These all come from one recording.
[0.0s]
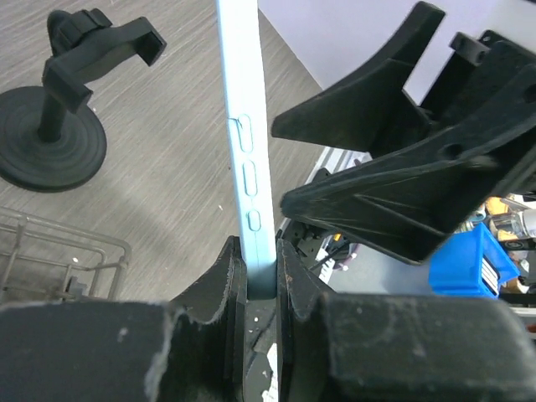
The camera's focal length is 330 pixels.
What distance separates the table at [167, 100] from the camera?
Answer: 44.0 centimeters.
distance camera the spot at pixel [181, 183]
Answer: 42.7 centimeters.
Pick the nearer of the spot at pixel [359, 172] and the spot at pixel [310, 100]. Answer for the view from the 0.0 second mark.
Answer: The spot at pixel [359, 172].
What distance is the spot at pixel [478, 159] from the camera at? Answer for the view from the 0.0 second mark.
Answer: 13.5 centimeters.
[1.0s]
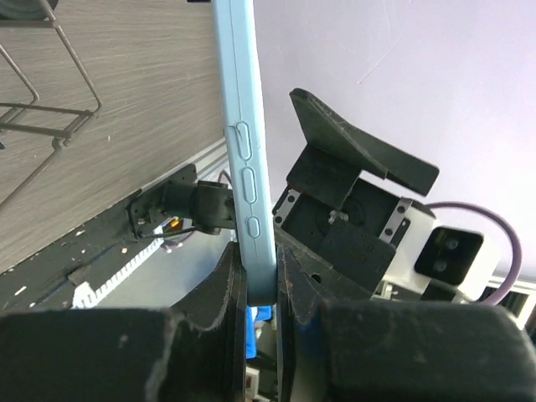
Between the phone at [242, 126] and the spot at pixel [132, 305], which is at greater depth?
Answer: The phone at [242, 126].
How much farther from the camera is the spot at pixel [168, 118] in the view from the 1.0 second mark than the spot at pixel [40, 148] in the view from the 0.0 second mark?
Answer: 26.6 centimeters.
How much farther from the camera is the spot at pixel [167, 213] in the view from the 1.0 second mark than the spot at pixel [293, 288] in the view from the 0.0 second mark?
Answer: 50.6 centimeters.
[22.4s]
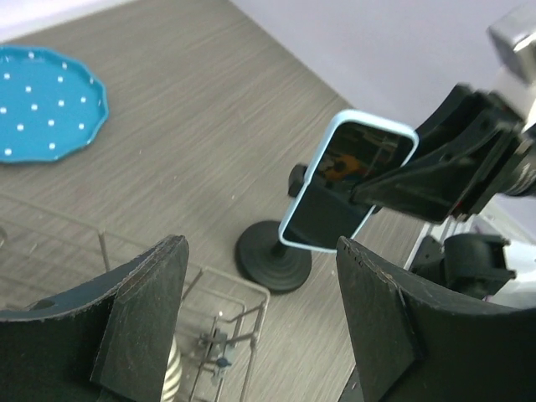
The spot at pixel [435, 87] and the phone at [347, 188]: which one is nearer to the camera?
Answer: The phone at [347, 188].
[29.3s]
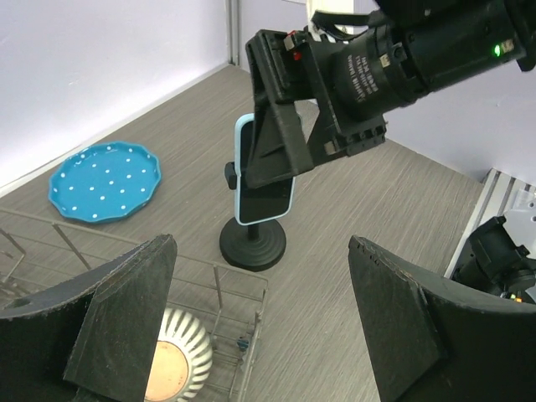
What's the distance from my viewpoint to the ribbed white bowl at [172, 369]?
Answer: 31.9 centimeters.
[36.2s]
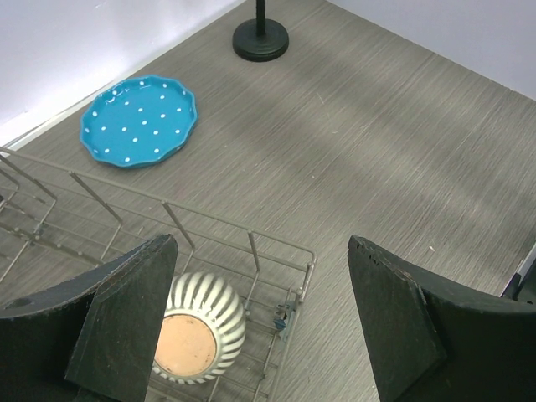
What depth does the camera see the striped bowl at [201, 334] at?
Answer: 28.0 centimeters.
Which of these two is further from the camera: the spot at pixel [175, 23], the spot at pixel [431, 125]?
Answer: The spot at pixel [175, 23].
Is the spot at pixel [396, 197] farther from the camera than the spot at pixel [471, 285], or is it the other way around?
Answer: The spot at pixel [396, 197].
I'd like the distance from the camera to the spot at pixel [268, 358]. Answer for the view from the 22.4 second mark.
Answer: 42.0 centimeters.
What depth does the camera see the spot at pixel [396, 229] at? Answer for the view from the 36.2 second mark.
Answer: 45.9 centimeters.
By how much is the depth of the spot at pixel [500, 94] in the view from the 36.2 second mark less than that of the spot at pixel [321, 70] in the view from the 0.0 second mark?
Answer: 11.1 centimeters.
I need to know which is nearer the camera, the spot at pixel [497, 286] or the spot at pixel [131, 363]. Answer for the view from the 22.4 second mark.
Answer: The spot at pixel [131, 363].
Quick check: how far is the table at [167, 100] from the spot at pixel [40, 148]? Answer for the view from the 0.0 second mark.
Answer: 17.1 centimeters.
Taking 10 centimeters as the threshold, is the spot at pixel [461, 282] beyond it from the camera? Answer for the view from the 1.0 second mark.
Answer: Yes.
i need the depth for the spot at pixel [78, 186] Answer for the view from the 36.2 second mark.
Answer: 51.7 centimeters.
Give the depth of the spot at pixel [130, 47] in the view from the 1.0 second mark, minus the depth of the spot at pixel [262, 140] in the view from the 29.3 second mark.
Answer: 21.0 centimeters.
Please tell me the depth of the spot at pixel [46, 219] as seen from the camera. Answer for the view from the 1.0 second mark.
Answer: 39.1 centimeters.
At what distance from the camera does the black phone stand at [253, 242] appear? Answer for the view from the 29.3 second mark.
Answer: 53.8 centimeters.
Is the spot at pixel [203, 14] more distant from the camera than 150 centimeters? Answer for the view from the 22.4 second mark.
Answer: No.
